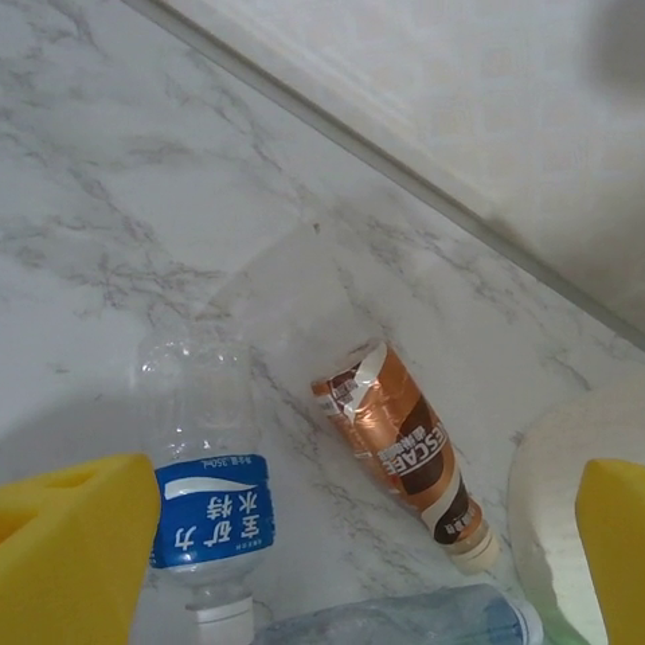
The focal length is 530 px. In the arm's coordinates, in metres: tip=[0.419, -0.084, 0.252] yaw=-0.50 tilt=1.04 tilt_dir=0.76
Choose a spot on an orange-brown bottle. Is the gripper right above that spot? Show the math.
Orange-brown bottle: pixel (398, 437)
Where the gripper would land: (182, 534)
Error right in the picture ≈ 0.117 m
Error up in the picture ≈ 0.059 m
Picture right, in the arm's axes = (cos(yaw), sin(yaw)) = (cos(-0.50), sin(-0.50)) = (0.878, -0.479)
Picture up, in the arm's axes = (-sin(yaw), cos(yaw)) = (0.479, 0.878)
Move = error right × picture right + error up × picture up = 0.117 × (0.878, -0.479) + 0.059 × (0.479, 0.878) = (0.131, -0.004) m
New position = tip + move = (0.419, -0.084) + (0.131, -0.004) = (0.550, -0.088) m
Distance to move = √(0.131² + (-0.004)²) = 0.131 m
Lined up (within 0.02 m)? 0.131 ≥ 0.02, so no
